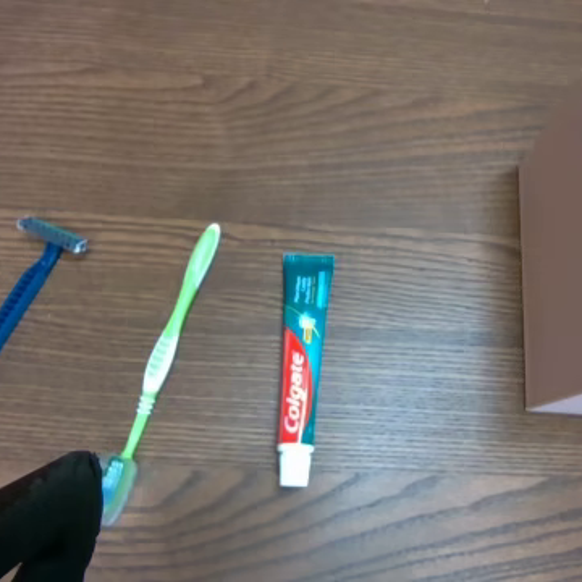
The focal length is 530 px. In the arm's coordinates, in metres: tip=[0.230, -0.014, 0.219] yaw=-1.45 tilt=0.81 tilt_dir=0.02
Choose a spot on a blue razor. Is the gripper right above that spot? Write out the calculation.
Blue razor: pixel (60, 240)
Spot straight below the gripper: (316, 481)
Offset right in the image ≈ -0.167 m
Offset up in the image ≈ 0.141 m
Image right, in the arm's axes = (cos(yaw), sin(yaw)) = (cos(-1.45), sin(-1.45)) = (0.121, -0.993)
Image up, in the arm's axes = (-sin(yaw), cos(yaw)) = (0.993, 0.121)
Move = offset right × image right + offset up × image up = -0.167 × (0.121, -0.993) + 0.141 × (0.993, 0.121) = (0.120, 0.183) m
Target = tip + move = (0.230, -0.014) + (0.120, 0.183) = (0.350, 0.169) m
Length of the move = √(0.120² + 0.183²) = 0.219 m
Lined up (within 0.02 m)? 0.219 ≥ 0.02, so no
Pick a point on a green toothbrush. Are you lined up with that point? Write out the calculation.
Green toothbrush: pixel (122, 469)
Spot straight below the gripper: (316, 481)
Offset right in the image ≈ -0.110 m
Offset up in the image ≈ 0.004 m
Image right, in the arm's axes = (cos(yaw), sin(yaw)) = (cos(-1.45), sin(-1.45)) = (0.121, -0.993)
Image up, in the arm's axes = (-sin(yaw), cos(yaw)) = (0.993, 0.121)
Move = offset right × image right + offset up × image up = -0.110 × (0.121, -0.993) + 0.004 × (0.993, 0.121) = (-0.009, 0.110) m
Target = tip + move = (0.230, -0.014) + (-0.009, 0.110) = (0.221, 0.096) m
Length of the move = √((-0.009)² + 0.110²) = 0.110 m
Lined up (within 0.02 m)? 0.110 ≥ 0.02, so no
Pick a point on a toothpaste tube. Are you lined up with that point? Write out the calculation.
Toothpaste tube: pixel (307, 267)
Spot straight below the gripper: (316, 481)
Offset right in the image ≈ -0.010 m
Offset up in the image ≈ 0.132 m
Image right, in the arm's axes = (cos(yaw), sin(yaw)) = (cos(-1.45), sin(-1.45)) = (0.121, -0.993)
Image up, in the arm's axes = (-sin(yaw), cos(yaw)) = (0.993, 0.121)
Move = offset right × image right + offset up × image up = -0.010 × (0.121, -0.993) + 0.132 × (0.993, 0.121) = (0.130, 0.026) m
Target = tip + move = (0.230, -0.014) + (0.130, 0.026) = (0.360, 0.012) m
Length of the move = √(0.130² + 0.026²) = 0.133 m
Lined up (within 0.02 m)? 0.133 ≥ 0.02, so no
